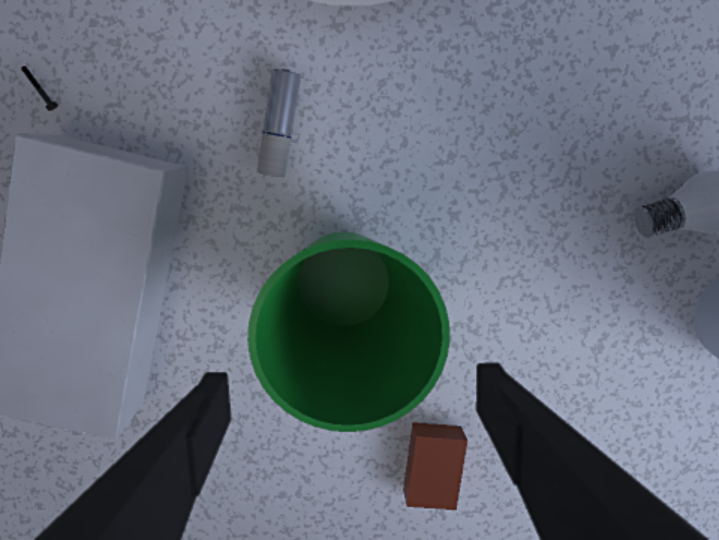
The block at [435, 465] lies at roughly 313 mm from the camera.
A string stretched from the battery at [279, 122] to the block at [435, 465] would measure 202 mm.
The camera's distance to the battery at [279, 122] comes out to 270 mm.
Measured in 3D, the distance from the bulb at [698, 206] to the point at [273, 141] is 210 mm.
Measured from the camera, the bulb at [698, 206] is 277 mm away.
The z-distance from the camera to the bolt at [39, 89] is 270 mm.
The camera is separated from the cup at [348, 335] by 295 mm.
